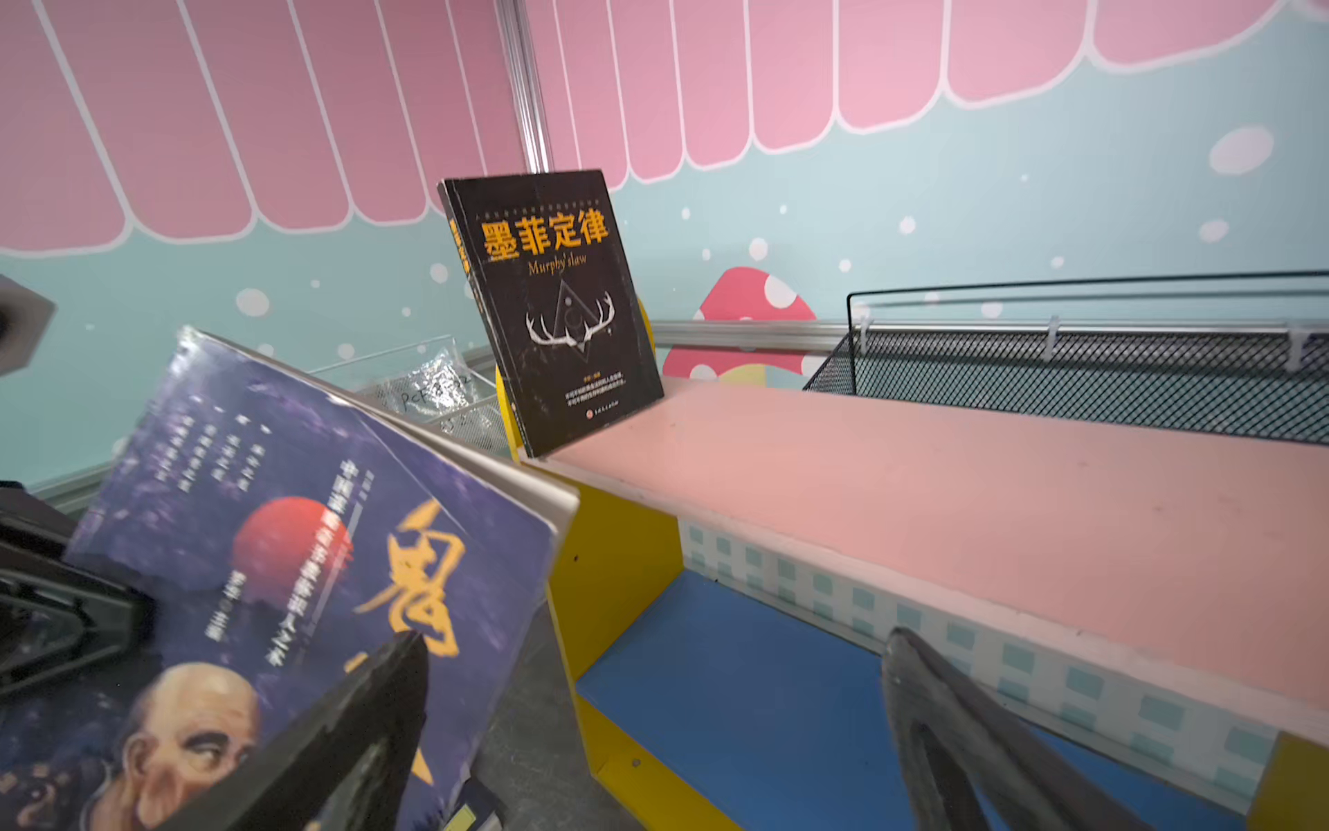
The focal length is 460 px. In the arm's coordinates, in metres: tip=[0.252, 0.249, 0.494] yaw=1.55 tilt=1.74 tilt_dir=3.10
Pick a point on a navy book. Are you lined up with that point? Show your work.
Navy book: at (306, 529)
Going straight down, the gripper lands: below the picture
Offset right in the picture ≈ -0.114 m
Offset up in the picture ≈ 0.062 m
Picture right, in the arm's axes = (cos(yaw), sin(yaw)) = (cos(1.55), sin(1.55)) = (0.021, 1.000)
Picture up, in the arm's axes = (-sin(yaw), cos(yaw)) = (-1.000, 0.021)
Move = offset right × picture right + offset up × picture up = -0.114 × (0.021, 1.000) + 0.062 × (-1.000, 0.021) = (-0.064, -0.113) m
Goal = tip + move = (0.252, 0.249) + (-0.064, -0.113) = (0.188, 0.136) m
Distance to move = √((-0.064)² + (-0.113)²) = 0.130 m
Lined up (within 0.02 m)? 0.130 ≥ 0.02, so no
